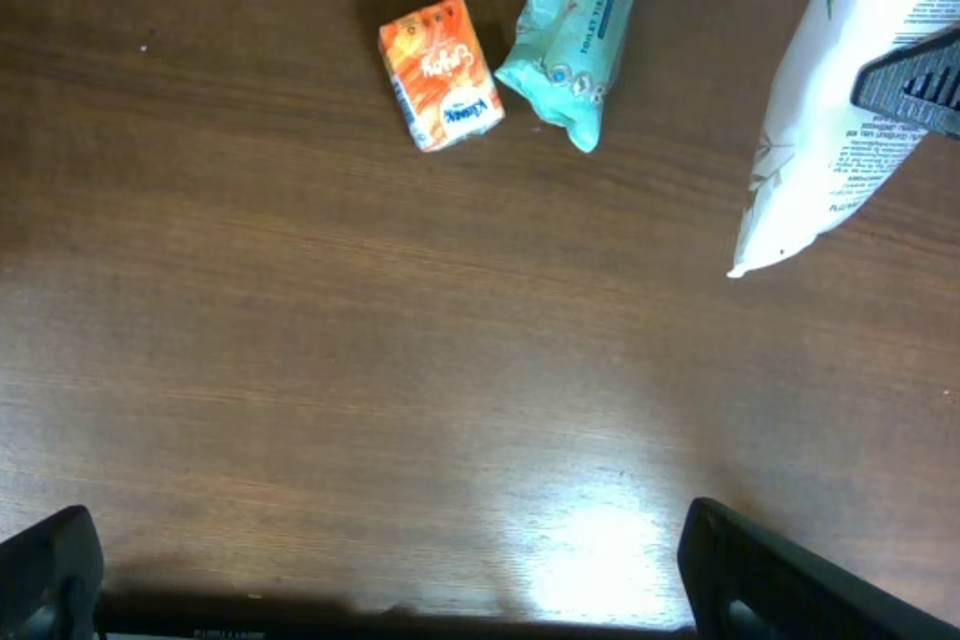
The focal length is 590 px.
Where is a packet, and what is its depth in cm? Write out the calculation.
Location: (834, 151)
Edge pixels: (768, 105), (902, 159)
Span in pixels = √((902 - 768)² + (159 - 105)²) = 144 px
Real span ≈ 6.2 cm
Depth = focal length × real span / span in pixels = 590 × 6.2 / 144 = 25.4 cm
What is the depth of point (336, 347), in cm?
38.2
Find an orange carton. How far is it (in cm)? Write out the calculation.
Location: (432, 51)
Edge pixels: (395, 92), (483, 59)
Span in pixels = √((483 - 395)² + (92 - 59)²) = 94 px
Real span ≈ 5.5 cm
Depth = focal length × real span / span in pixels = 590 × 5.5 / 94 = 34.5 cm
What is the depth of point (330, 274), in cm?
37.6
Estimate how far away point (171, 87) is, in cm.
34.8
